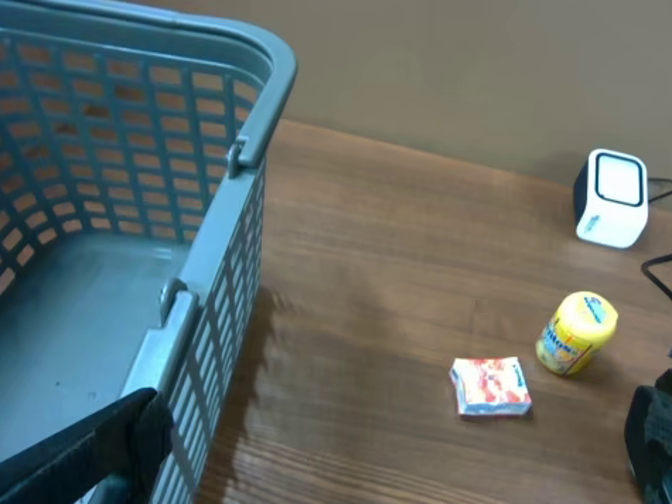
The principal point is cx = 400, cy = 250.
Relative to the camera, where is the yellow bottle? Axes are x right, y down, z forward; units are millimetres.

181, 84, 461

